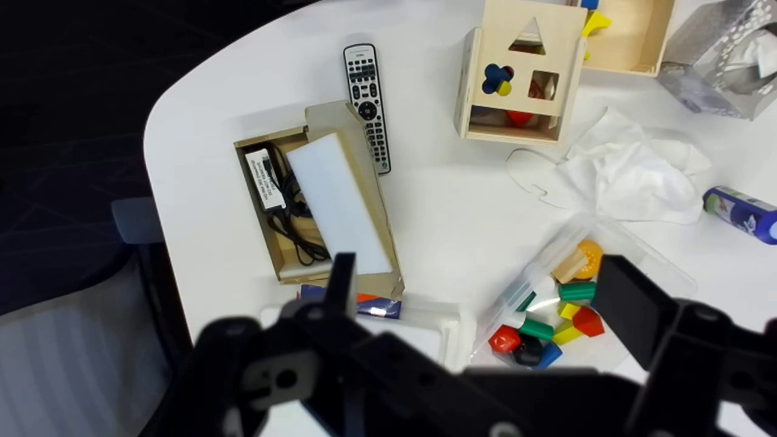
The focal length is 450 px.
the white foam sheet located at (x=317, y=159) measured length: 23 centimeters.
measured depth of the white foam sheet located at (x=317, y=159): 72 centimeters.
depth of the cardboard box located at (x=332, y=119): 68 centimeters.
